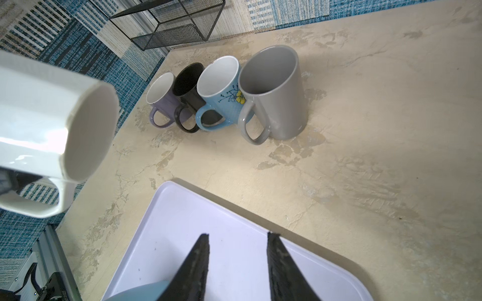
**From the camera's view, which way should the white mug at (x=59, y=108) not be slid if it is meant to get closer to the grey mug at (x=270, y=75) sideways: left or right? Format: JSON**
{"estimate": "left"}

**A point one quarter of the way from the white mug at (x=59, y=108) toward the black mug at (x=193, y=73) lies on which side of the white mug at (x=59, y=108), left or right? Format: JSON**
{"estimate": "right"}

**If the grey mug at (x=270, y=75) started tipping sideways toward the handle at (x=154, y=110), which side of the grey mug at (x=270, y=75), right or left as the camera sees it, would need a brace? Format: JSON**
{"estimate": "left"}

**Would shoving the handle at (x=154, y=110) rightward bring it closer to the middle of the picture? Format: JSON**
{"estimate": "yes"}

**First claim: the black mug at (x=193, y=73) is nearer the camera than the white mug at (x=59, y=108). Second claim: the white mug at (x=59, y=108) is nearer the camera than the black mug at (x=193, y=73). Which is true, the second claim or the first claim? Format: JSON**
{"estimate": "the second claim"}

